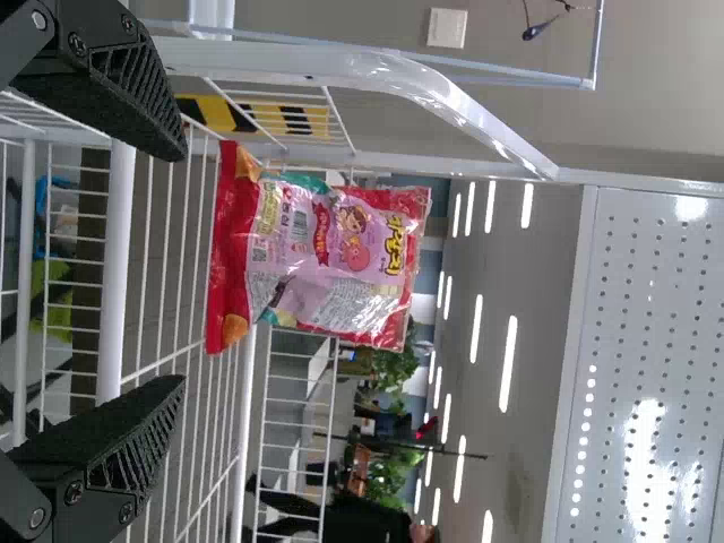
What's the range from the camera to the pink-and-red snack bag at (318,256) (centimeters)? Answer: 38.4 cm
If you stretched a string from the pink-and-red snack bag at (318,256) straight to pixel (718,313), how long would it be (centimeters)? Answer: 42.4 cm
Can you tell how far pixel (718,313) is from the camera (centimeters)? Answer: 46.2 cm
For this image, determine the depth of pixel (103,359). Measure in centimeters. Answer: 24.1 cm
